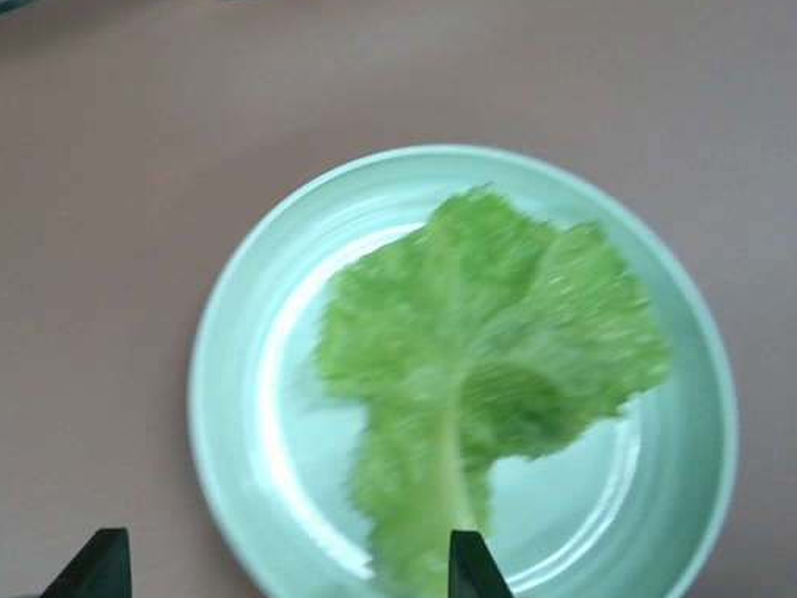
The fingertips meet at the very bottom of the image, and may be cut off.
Measured along the approach axis, the fingertips are short of the mint-green plate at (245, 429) by 0.063 meters.
In the camera picture, the jaws need to travel toward the lettuce by going up.
The range from the camera to the lettuce is 0.224 meters.
